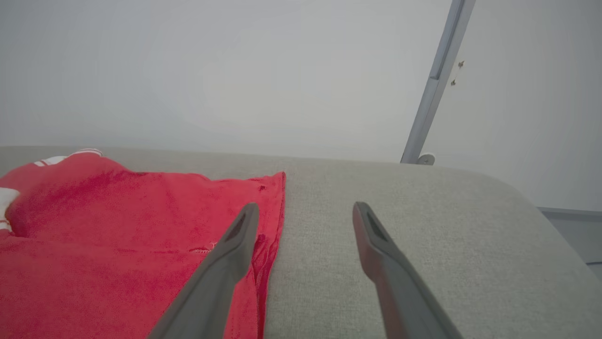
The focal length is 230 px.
Q1. Depth of the spot at (211,302) from the viewer, in cm? Leave out the unit.
A1. 6.6

Q2. camera to the slanting grey post seen at (435,80) distance pls
I need it in cm. Leave out the unit.
A2. 50.7

Q3. Along the viewing direction, how far away is the pale wall seen at (235,70), in cm? Leave out the unit.
A3. 47.1

